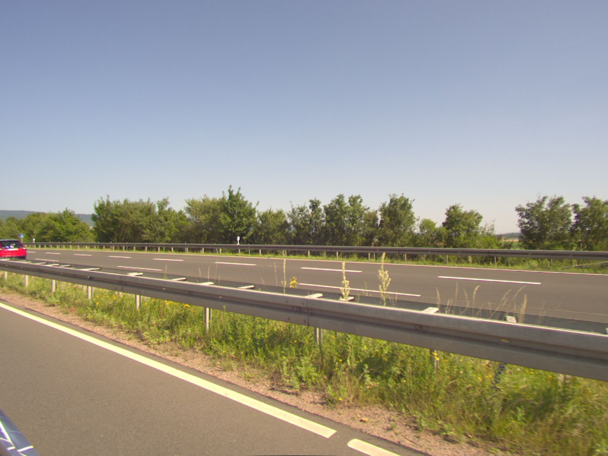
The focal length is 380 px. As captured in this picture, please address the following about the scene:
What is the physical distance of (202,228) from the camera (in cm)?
3451

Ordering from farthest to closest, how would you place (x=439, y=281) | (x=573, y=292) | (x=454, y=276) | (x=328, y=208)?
(x=328, y=208) → (x=454, y=276) → (x=439, y=281) → (x=573, y=292)

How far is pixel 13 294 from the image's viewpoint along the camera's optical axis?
372 inches

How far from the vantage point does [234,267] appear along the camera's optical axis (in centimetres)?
1856

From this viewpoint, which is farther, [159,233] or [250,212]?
[159,233]

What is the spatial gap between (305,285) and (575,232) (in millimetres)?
17546

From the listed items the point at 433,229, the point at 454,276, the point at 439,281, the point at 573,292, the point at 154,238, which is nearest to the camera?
the point at 573,292

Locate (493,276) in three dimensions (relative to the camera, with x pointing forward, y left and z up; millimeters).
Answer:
(13219, -6509, -1632)

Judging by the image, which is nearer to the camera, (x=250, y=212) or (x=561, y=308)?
(x=561, y=308)

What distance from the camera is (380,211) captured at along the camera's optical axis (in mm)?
25134

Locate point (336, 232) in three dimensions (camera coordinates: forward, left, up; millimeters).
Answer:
(28995, -2434, -314)

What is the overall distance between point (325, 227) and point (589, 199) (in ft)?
50.4

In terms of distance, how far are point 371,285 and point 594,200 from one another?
49.8 ft

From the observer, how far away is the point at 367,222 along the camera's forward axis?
25.7m

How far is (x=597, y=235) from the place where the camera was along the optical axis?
20566 mm

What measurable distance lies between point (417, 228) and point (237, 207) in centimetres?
1566

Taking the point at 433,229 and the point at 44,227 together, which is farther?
the point at 44,227

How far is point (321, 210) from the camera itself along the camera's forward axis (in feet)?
92.3

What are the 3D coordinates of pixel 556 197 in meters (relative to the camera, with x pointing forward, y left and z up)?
(21.25, -13.90, 1.62)

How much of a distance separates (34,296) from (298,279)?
7.76m

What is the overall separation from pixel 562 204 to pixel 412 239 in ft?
26.4

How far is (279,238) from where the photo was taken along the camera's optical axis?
31059 mm

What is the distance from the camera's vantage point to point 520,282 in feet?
38.7
